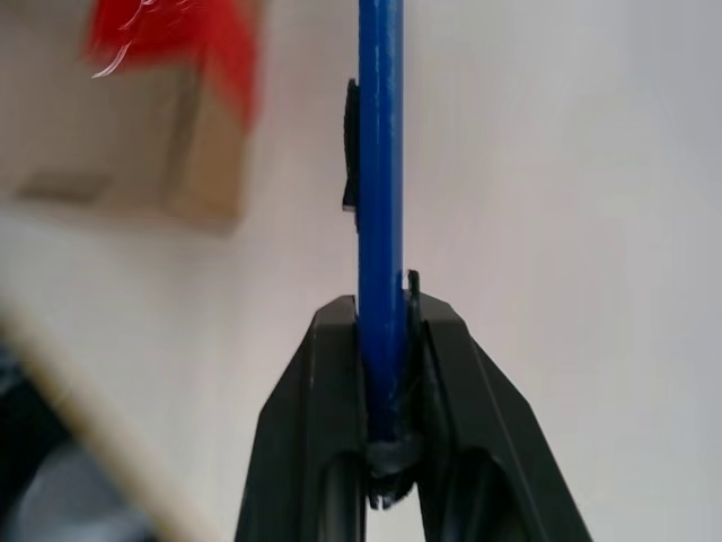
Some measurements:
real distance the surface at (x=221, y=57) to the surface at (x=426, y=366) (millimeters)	164
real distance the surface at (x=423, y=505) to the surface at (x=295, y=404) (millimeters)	27
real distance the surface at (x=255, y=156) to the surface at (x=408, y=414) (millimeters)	169
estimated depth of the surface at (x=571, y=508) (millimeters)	54
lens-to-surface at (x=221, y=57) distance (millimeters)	179
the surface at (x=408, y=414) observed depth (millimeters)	72
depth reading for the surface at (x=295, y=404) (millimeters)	63
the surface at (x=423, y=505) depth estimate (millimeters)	69
